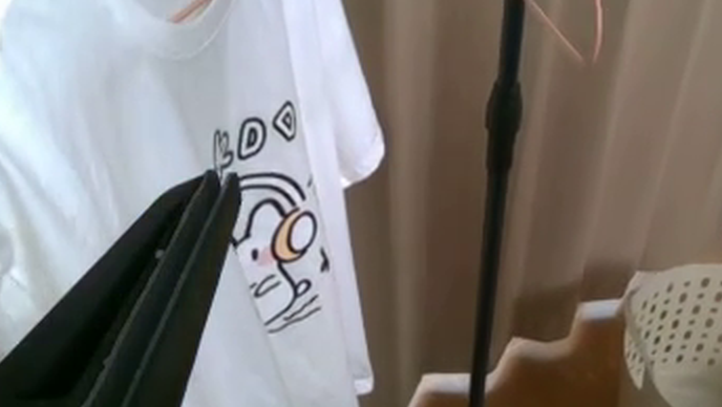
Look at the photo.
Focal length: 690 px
point column 448, row 212 camera range - 109.1 cm
point column 389, row 179 to point column 257, row 200 depth separation - 28.7 cm
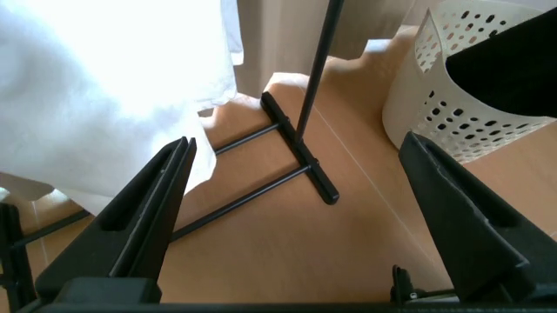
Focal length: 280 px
point column 407, row 46 camera range - 110.5 cm
point column 360, row 139 to point column 230, row 268 depth separation - 18.9 cm
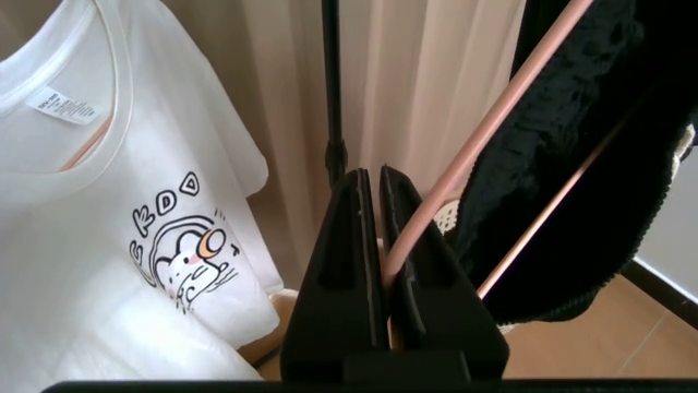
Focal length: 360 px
point column 101, row 314 camera range - 33.9 cm
point column 675, row 286 to point column 280, row 190 depth separation - 36.9 cm
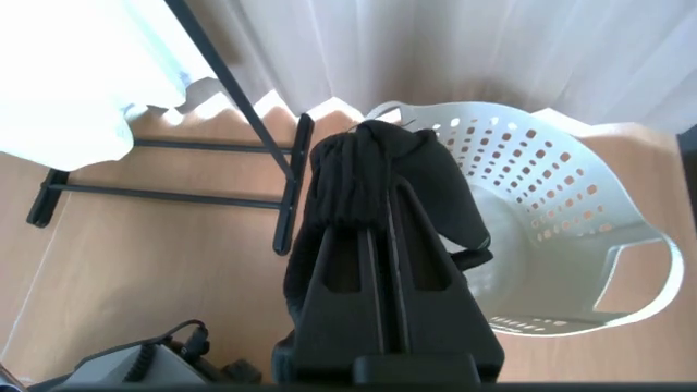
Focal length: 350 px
point column 105, row 172 camera range - 106.6 cm
point column 25, row 255 to point column 622, row 216 depth separation - 46.6 cm
